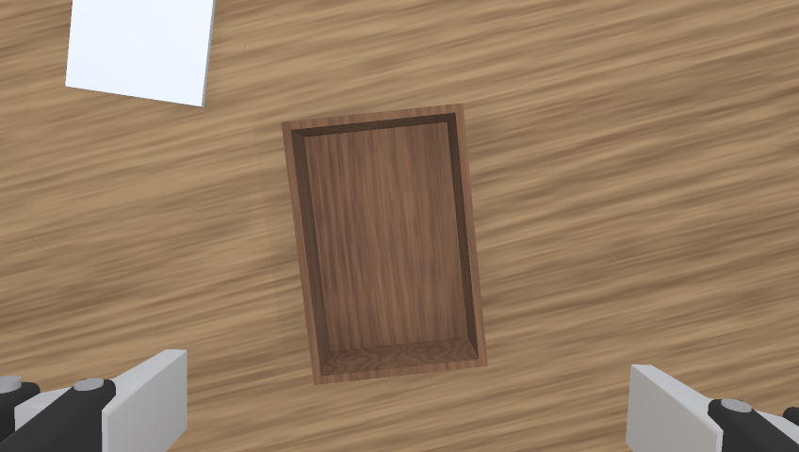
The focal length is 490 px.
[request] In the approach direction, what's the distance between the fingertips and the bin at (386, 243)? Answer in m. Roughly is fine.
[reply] 0.28
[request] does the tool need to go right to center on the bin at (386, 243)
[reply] no
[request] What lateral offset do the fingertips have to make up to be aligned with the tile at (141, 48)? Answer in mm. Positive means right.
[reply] -200
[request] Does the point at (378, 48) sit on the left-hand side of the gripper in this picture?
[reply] yes
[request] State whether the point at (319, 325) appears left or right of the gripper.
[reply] left
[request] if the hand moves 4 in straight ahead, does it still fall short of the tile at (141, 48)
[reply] yes
